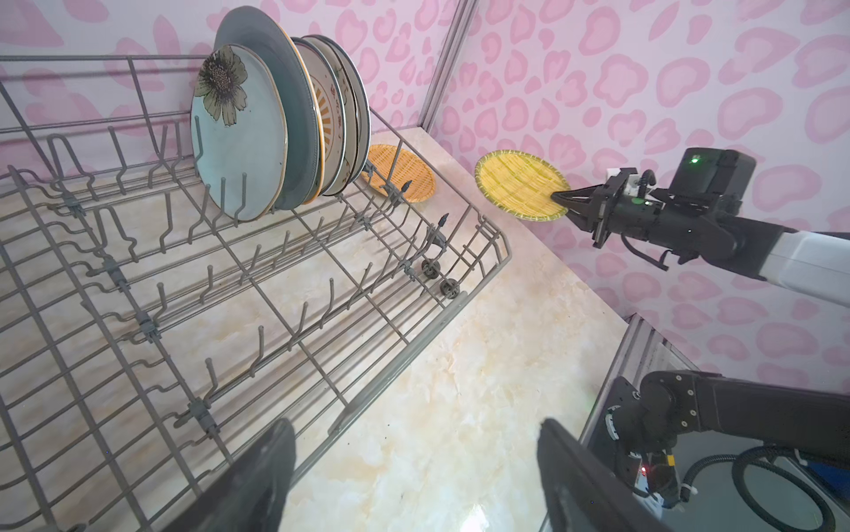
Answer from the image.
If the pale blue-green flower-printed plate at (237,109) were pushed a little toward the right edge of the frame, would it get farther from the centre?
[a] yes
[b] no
[b] no
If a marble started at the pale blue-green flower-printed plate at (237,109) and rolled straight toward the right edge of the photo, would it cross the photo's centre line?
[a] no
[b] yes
[b] yes
